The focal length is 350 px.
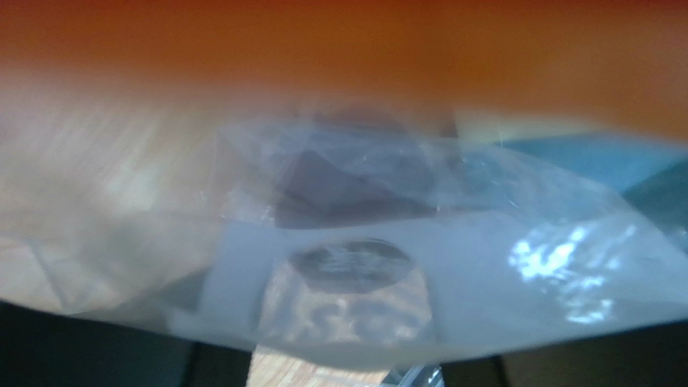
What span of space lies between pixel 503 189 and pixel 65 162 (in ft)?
0.659

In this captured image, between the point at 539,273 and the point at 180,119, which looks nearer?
the point at 180,119

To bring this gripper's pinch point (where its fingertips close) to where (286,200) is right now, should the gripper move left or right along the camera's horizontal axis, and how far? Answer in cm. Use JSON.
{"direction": "left", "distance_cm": 3.1}

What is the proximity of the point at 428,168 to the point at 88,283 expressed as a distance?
173 mm

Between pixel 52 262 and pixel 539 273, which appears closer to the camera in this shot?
pixel 52 262

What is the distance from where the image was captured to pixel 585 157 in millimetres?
165

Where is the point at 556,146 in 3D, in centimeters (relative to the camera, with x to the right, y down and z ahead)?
(9.8, -2.4, 16.4)

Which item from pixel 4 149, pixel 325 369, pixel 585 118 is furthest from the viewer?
pixel 325 369

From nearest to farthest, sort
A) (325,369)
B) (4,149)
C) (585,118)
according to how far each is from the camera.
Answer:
(4,149) < (585,118) < (325,369)

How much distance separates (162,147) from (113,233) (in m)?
0.047

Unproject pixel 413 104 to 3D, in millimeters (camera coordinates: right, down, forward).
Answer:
(33, -48, 182)

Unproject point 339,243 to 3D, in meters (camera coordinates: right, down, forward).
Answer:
(-0.005, 0.023, 0.173)

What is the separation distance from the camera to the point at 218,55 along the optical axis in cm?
15.9

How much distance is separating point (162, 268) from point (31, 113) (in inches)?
3.34

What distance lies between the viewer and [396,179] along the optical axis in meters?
0.174

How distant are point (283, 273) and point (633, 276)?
0.185 meters

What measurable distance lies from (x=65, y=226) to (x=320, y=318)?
12.6cm

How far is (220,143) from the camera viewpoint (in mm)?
169

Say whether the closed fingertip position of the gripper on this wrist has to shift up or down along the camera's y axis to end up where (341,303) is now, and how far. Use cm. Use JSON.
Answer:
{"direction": "down", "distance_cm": 3.8}

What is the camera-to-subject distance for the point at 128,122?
15.3 cm

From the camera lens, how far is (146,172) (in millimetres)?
161

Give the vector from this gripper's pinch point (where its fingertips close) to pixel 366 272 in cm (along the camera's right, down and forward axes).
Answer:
(1.0, 2.1, 2.9)

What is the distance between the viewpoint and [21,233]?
14.9 centimetres

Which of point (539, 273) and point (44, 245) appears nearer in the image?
point (44, 245)

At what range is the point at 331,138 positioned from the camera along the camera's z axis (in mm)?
177

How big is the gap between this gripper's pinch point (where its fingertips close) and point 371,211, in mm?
28

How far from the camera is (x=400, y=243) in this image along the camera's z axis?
0.174 meters
